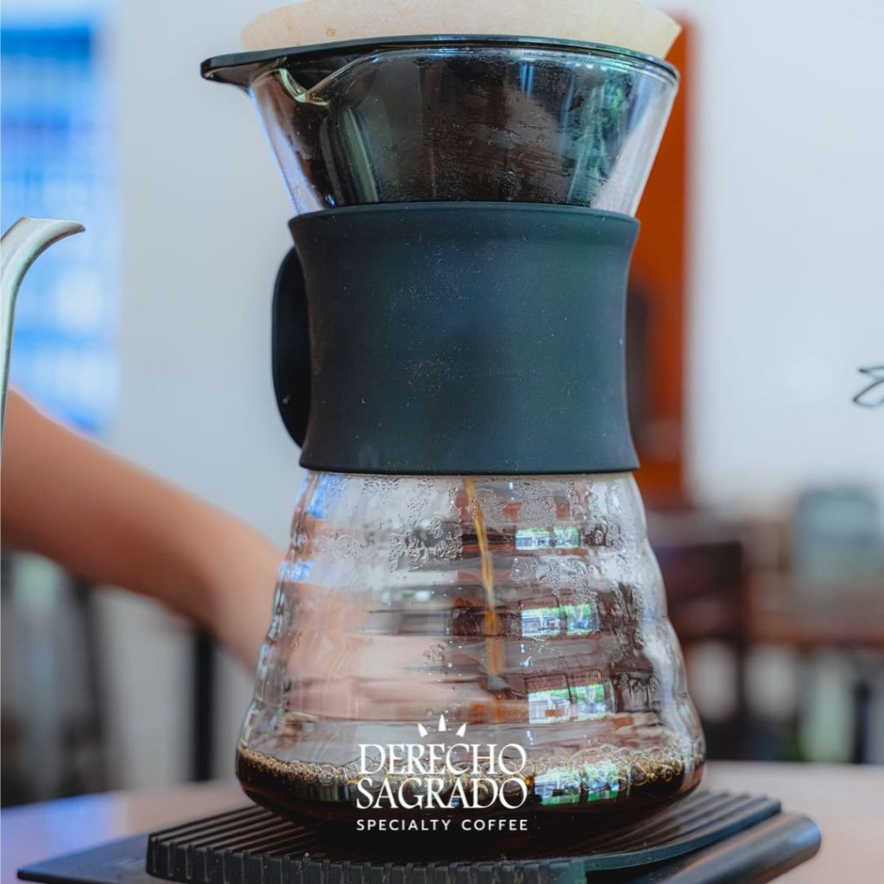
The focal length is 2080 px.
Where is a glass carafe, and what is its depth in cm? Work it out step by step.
Pixel: (470, 563)
Edge pixels: (457, 43), (470, 823)
Apparent size = sqrt((470 - 457)**2 + (823 - 43)**2) = 780 px
True size ~ 19.5 cm
Distance = focal length * true size / apparent size = 2080 * 19.5 / 780 = 52.0 cm
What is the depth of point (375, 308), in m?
0.523
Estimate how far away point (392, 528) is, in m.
0.526
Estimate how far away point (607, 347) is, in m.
0.539
